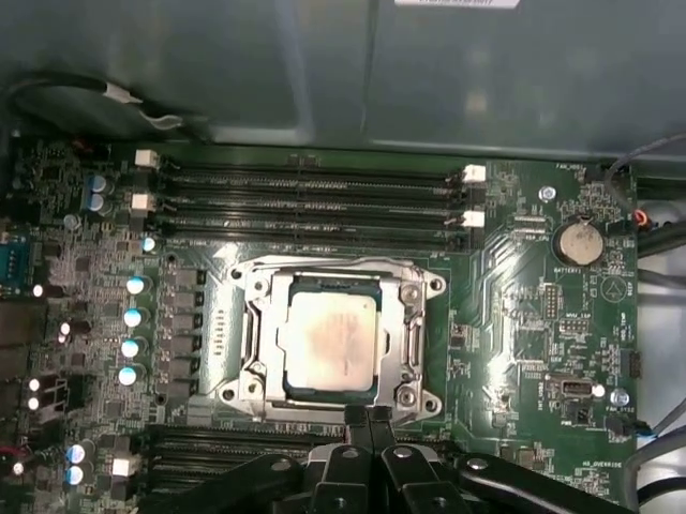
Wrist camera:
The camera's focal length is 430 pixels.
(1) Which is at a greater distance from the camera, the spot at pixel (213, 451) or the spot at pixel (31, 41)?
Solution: spot at pixel (213, 451)
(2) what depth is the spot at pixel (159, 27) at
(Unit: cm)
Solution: 12.4
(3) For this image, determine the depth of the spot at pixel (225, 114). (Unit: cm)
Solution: 18.4
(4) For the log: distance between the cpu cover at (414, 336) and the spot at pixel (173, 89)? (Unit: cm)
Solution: 14.3
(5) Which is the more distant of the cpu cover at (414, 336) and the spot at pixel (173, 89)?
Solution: cpu cover at (414, 336)
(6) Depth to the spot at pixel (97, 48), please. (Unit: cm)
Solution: 13.7
